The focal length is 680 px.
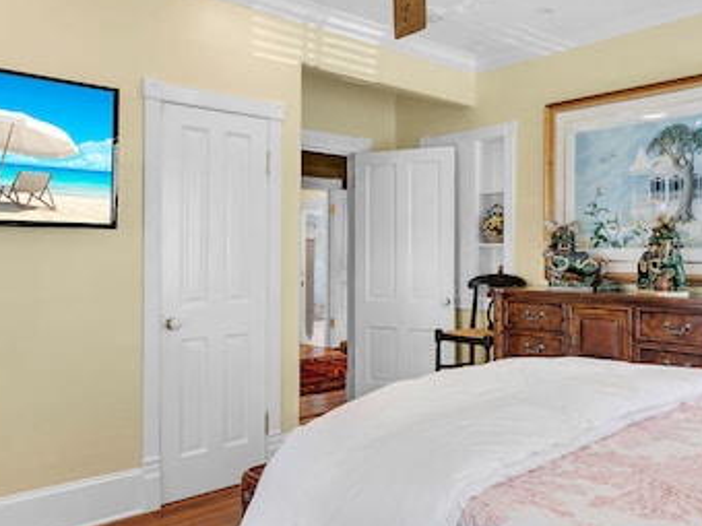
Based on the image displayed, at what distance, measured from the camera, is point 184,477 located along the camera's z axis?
3591 mm

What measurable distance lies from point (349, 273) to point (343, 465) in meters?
4.12

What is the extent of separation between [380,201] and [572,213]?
158 centimetres

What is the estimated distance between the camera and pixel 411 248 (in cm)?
518

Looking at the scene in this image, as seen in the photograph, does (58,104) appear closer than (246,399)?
Yes

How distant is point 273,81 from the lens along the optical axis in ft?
12.8

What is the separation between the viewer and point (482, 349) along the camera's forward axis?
496 centimetres

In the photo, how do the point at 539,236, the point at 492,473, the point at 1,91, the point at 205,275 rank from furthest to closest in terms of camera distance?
the point at 539,236, the point at 205,275, the point at 1,91, the point at 492,473

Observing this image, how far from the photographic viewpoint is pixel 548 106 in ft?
14.6

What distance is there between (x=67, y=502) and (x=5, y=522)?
256 millimetres

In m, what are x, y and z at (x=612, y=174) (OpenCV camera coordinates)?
(1.62, -0.55, 4.11)

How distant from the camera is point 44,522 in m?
3.11

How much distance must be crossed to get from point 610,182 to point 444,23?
1.43 m

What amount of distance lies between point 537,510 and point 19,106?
2.69 meters

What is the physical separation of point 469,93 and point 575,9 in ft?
3.93

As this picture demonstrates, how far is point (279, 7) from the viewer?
12.7 ft

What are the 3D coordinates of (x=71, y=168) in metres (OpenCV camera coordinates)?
(-1.24, -0.43, 3.14)

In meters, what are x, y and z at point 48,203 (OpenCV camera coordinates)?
(-1.31, -0.26, 3.08)

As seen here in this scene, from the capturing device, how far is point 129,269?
338cm

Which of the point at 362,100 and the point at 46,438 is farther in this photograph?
the point at 362,100

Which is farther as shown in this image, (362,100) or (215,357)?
(362,100)

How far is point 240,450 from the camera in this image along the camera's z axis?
381 cm

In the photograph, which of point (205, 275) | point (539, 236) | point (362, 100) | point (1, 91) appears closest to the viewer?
point (1, 91)
